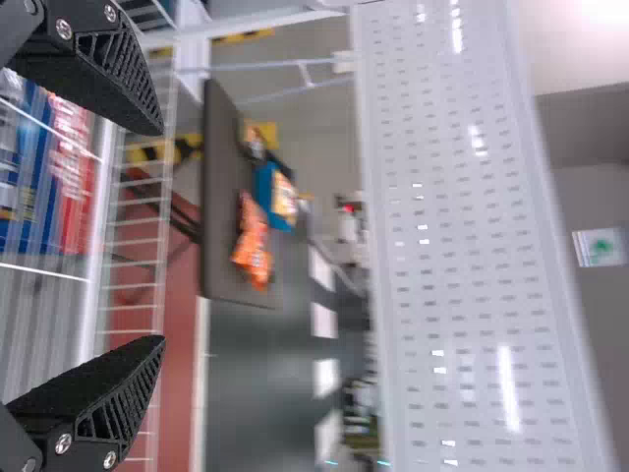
Judging from the image, how far is the point at (270, 209) from the point at (135, 388)?
1. 590.0 cm
2. 149.8 cm
3. 297.3 cm
4. 75.5 cm
Answer: 2. 149.8 cm
please estimate depth for the point at (104, 226)
1. 52.6 cm
2. 108.9 cm
3. 36.5 cm
4. 75.7 cm
Answer: 1. 52.6 cm
What distance is the point at (447, 433) from the camera at?
1. 87.6 cm
2. 55.6 cm
3. 35.3 cm
4. 138.2 cm
Answer: 3. 35.3 cm
Order the point at (270, 209) and the point at (396, 191) by distance to the camera: which is closest?
1. the point at (396, 191)
2. the point at (270, 209)
Answer: 1. the point at (396, 191)
distance camera the point at (479, 295)
1. 156.8 cm
2. 77.1 cm
3. 37.9 cm
Answer: 3. 37.9 cm
what is distance of the point at (135, 388) to the camera
1. 8.6 cm
2. 30.0 cm
3. 13.1 cm
4. 19.8 cm
Answer: 3. 13.1 cm
